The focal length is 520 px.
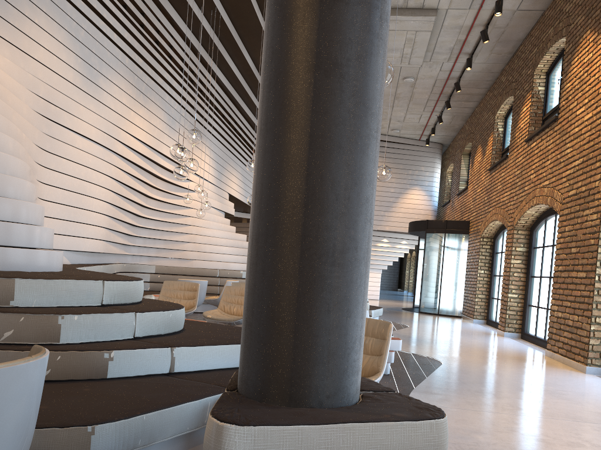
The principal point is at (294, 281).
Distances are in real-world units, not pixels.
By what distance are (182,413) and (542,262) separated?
29.1 feet

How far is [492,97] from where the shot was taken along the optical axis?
1324 centimetres

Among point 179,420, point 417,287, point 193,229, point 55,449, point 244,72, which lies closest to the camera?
point 55,449

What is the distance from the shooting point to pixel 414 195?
19.3 meters

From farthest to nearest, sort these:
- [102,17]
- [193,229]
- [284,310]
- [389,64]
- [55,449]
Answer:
[193,229] → [102,17] → [389,64] → [55,449] → [284,310]

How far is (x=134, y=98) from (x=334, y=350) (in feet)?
24.3

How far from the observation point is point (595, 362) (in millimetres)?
6668

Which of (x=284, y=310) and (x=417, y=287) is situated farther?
(x=417, y=287)

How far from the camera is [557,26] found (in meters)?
8.78

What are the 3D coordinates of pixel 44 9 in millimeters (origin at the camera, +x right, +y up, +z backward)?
(-2665, 2901, -5525)

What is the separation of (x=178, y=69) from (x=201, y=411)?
8.30 metres

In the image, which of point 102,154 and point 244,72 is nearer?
point 102,154

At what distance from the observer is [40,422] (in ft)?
6.99

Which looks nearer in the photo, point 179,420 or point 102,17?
point 179,420

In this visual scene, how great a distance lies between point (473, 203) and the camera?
14440 mm

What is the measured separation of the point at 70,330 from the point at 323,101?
219cm

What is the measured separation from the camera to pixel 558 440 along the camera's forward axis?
3.69 metres

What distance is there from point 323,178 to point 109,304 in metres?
2.50

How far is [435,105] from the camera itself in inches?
594

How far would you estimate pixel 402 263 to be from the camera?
36936 millimetres

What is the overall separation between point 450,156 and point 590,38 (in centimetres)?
1188

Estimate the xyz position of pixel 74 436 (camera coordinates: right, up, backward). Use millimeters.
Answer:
(-906, -640, -2128)

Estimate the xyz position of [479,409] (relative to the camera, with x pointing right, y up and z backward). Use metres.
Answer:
(1.57, -1.10, -4.41)
